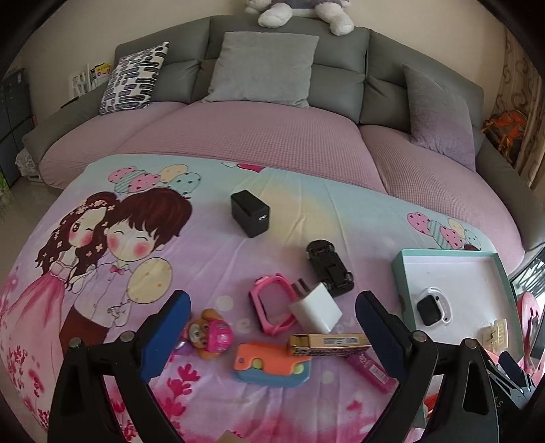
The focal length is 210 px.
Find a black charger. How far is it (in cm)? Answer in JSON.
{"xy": [250, 213], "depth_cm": 24.5}
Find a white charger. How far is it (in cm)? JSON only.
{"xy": [315, 308], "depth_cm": 18.0}
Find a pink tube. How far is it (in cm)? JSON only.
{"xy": [371, 370], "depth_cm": 16.2}
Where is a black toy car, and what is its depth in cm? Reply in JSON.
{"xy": [330, 268], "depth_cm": 22.4}
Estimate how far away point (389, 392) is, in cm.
14.9
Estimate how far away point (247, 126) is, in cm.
50.8
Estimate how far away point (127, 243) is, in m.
0.24
